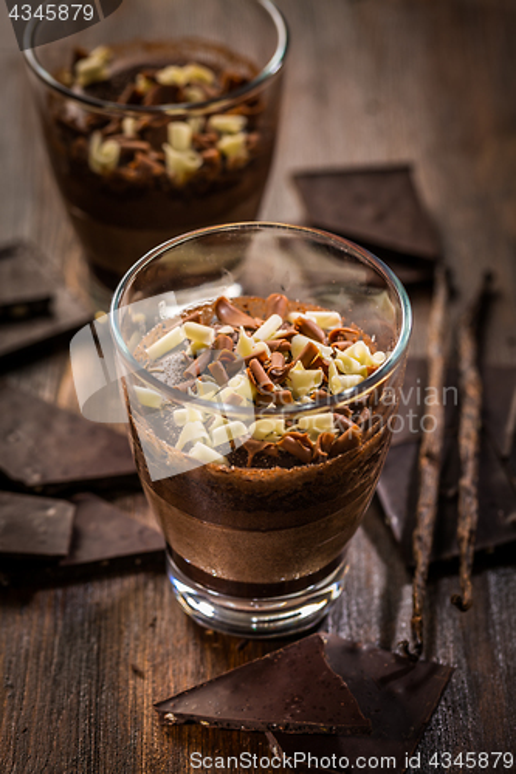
[INFO] the chocolate mousse dessert at (259, 455) camera depth: 29.5 cm.
[INFO] the dried vanilla stick at (431, 455) depth: 37.4 cm.
[INFO] greater camera distance (the glass base at (258, 609), the glass rim at (267, 410)): The glass base.
